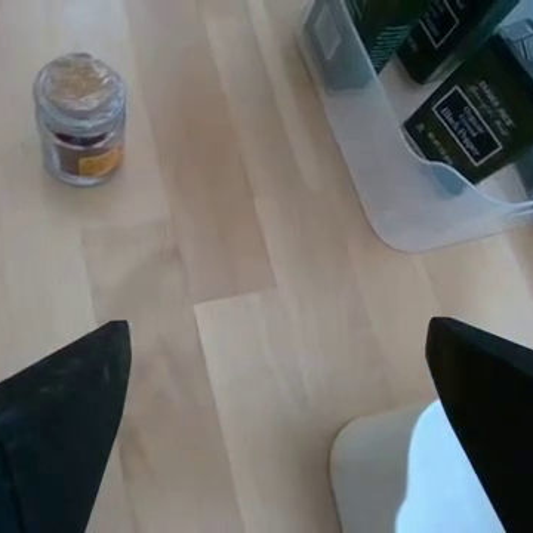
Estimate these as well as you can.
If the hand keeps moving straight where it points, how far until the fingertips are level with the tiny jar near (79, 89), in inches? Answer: 4.7 inches.
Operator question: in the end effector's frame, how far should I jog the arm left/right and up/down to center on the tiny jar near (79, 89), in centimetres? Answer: Left: 7.4 centimetres / up: 5.5 centimetres.
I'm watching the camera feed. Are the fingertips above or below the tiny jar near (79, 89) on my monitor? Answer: Below.
